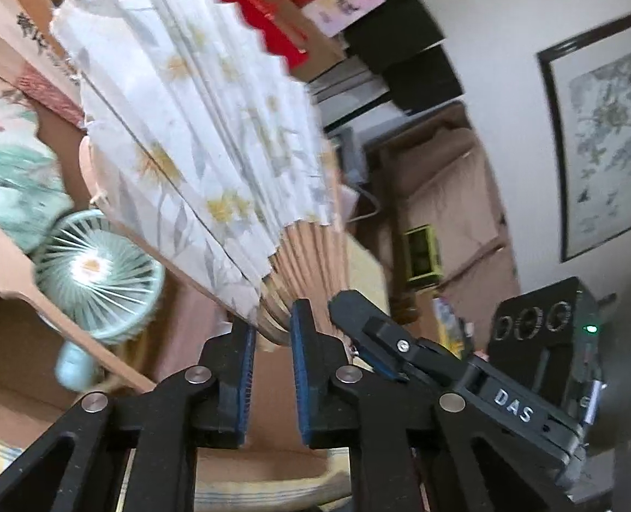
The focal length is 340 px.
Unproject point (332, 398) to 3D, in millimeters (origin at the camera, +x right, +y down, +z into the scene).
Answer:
(5, 36, 80)

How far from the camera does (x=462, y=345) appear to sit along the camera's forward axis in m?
1.50

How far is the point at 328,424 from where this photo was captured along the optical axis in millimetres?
71

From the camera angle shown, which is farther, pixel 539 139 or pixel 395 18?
pixel 539 139

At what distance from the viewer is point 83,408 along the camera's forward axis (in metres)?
0.06

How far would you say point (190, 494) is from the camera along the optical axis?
47mm

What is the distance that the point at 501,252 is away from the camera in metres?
1.53

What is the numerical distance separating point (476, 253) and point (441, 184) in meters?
0.52

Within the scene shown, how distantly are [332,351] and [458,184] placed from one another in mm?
1143

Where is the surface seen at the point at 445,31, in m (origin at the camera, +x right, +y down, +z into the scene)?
(0.455, -0.708, 0.859)

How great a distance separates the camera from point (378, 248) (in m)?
0.94

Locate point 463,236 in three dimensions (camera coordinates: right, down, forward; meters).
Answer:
(0.601, -0.066, 1.267)

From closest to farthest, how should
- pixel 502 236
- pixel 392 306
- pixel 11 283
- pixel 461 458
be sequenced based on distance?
pixel 461 458 < pixel 11 283 < pixel 392 306 < pixel 502 236

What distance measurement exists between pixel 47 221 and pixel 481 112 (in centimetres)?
138.0

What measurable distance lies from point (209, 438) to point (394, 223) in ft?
3.06

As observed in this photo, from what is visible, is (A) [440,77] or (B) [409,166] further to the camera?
(B) [409,166]

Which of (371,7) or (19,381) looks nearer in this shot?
(19,381)

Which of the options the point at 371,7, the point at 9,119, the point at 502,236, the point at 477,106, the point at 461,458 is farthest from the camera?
the point at 502,236

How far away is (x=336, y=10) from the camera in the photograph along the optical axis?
55.4 centimetres

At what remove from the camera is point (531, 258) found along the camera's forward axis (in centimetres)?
195.5

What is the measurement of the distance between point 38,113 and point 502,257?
72.05 inches

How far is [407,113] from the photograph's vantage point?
1005mm

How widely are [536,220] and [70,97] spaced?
6.788 ft
